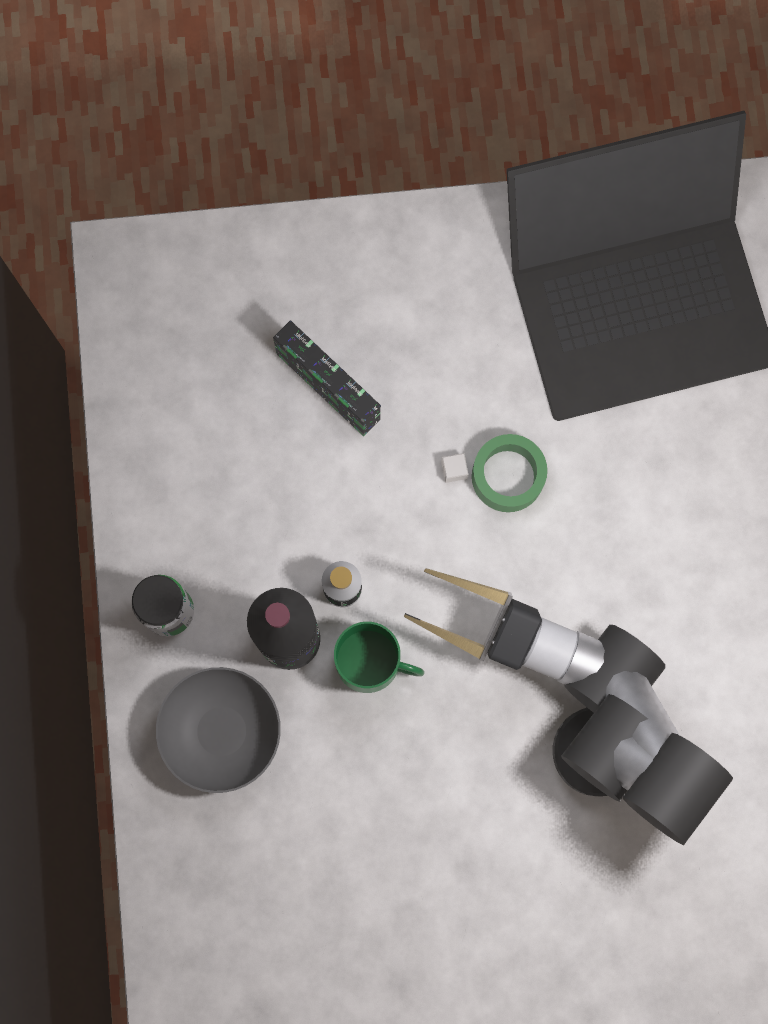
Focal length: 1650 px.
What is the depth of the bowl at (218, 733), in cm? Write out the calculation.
Real size ≈ 17.2 cm
Opposite edges: (218, 667), (218, 792)
Apparent size = 792 - 667 = 125 px
Depth = focal length * real size / apparent size = 1650 * 17.2 / 125 = 227.0 cm
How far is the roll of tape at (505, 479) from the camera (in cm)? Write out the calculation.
Real size ≈ 11.2 cm
Opposite edges: (492, 507), (526, 438)
Apparent size = sqrt((526 - 492)^2 + (507 - 438)^2) = 77 px
Depth = focal length * real size / apparent size = 1650 * 11.2 / 77 = 240.0 cm
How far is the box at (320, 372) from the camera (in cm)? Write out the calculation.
Real size ≈ 19.1 cm
Opposite edges: (278, 332), (375, 424)
Apparent size = sqrt((375 - 278)^2 + (424 - 332)^2) = 134 px
Depth = focal length * real size / apparent size = 1650 * 19.1 / 134 = 235.2 cm
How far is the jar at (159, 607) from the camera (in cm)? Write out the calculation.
Real size ≈ 7.2 cm
Opposite edges: (143, 624), (181, 586)
Apparent size = sqrt((181 - 143)^2 + (624 - 586)^2) = 54 px
Depth = focal length * real size / apparent size = 1650 * 7.2 / 54 = 220.0 cm
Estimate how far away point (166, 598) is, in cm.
223.0
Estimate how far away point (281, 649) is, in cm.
210.4
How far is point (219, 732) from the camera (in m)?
2.32
